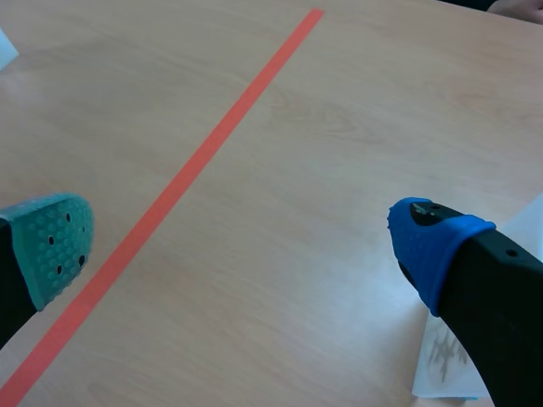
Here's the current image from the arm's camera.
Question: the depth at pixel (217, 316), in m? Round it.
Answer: approximately 0.31 m

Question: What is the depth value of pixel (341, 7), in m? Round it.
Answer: approximately 0.54 m

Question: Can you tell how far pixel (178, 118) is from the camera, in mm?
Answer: approximately 424 mm

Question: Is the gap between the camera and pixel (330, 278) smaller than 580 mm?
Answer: yes

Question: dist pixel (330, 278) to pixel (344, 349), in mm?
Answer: approximately 61 mm

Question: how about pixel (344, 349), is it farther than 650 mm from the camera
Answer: no

